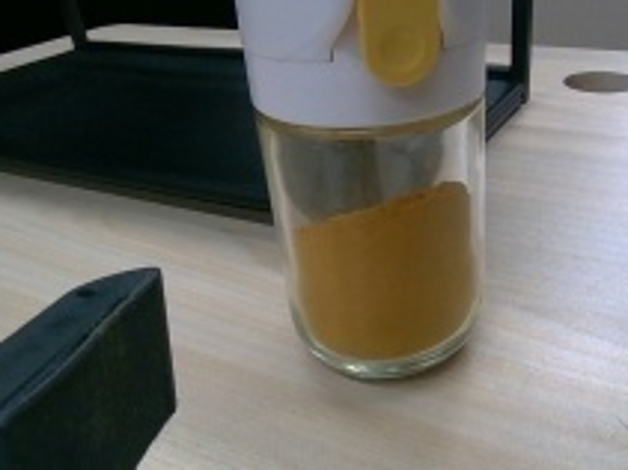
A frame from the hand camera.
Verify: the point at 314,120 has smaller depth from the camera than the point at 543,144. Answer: Yes
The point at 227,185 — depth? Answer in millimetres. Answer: 342 mm
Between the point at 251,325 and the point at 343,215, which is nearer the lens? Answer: The point at 343,215
